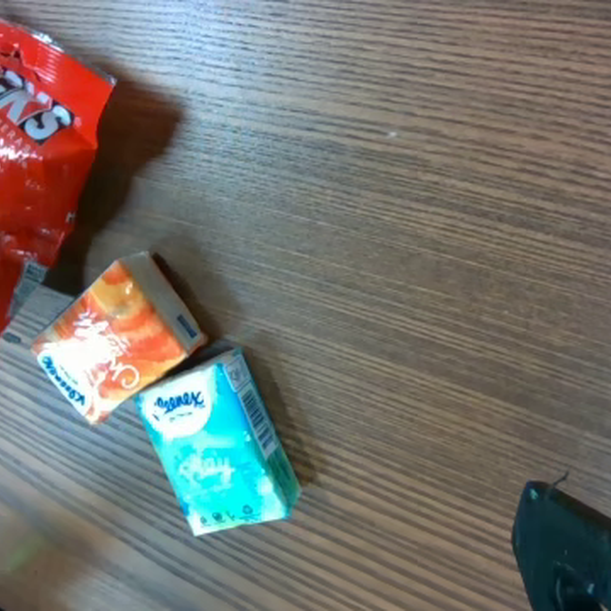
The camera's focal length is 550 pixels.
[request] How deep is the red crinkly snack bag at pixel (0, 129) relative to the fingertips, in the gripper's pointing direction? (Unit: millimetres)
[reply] Estimated 170 mm.
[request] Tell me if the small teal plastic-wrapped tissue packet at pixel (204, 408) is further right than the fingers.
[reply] no
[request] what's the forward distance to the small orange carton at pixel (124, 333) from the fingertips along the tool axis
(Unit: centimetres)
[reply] 14.2 cm ahead.
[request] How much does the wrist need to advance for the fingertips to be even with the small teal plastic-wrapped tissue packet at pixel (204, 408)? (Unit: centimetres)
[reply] 12.4 cm more.
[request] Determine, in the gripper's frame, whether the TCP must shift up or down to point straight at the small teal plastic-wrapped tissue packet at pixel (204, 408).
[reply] It's down in the gripper's frame.
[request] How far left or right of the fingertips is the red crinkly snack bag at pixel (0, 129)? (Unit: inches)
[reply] About 4.2 in left, I think.
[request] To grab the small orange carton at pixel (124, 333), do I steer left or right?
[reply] Left!
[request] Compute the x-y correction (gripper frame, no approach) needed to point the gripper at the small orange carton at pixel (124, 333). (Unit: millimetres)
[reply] You'd move 55 mm left and 40 mm down.
